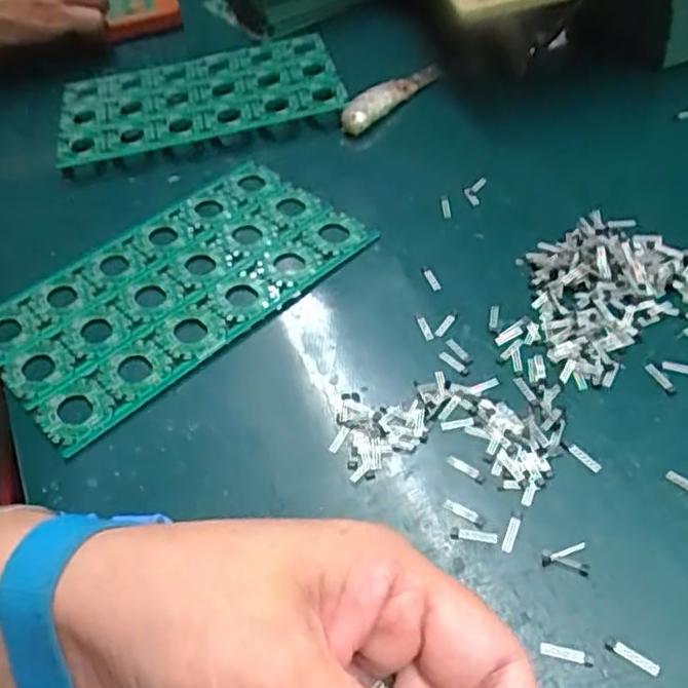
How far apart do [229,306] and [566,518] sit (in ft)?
0.666

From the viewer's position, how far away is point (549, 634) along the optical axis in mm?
244

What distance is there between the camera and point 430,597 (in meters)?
0.177

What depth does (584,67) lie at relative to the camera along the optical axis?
54.1 centimetres

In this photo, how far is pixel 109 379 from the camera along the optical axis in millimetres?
346

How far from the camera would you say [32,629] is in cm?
17.6

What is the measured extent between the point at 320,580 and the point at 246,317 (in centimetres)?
21.5

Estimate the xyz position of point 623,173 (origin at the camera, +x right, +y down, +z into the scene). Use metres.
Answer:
(0.179, -0.110, 0.442)

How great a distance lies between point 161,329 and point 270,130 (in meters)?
0.208

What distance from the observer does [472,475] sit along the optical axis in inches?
11.38

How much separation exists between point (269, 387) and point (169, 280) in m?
0.103

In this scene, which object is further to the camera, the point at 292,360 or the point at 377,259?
the point at 377,259

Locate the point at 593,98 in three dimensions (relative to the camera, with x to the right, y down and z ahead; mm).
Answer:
(186, -184, 517)

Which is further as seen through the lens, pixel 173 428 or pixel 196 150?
pixel 196 150

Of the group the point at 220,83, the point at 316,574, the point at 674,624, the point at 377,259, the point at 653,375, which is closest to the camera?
the point at 316,574

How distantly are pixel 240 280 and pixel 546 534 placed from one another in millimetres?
213

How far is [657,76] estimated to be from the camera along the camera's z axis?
49.6cm

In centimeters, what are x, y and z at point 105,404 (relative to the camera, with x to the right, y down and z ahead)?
(-11.6, 2.9, 33.5)

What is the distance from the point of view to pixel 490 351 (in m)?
0.336

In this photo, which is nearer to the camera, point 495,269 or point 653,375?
point 653,375

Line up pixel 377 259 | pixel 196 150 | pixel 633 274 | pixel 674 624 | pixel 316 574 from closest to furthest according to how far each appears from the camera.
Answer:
pixel 316 574, pixel 674 624, pixel 633 274, pixel 377 259, pixel 196 150

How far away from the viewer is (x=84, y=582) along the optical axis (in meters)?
0.175

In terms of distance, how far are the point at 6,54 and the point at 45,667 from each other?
0.588m
